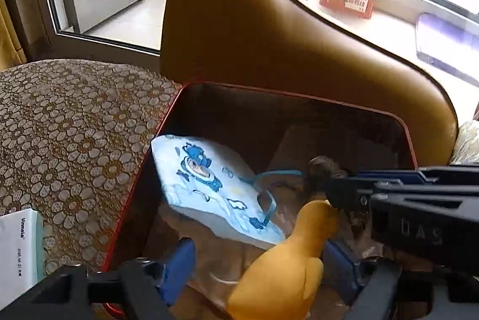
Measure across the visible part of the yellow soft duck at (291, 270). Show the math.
Real size ≈ 3.8 cm
Edges: (267, 249), (317, 294)
Size in pixels = √((317 - 267)² + (294 - 249)²) = 67 px
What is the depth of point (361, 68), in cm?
48.4
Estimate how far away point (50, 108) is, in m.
0.300
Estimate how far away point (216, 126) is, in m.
0.258
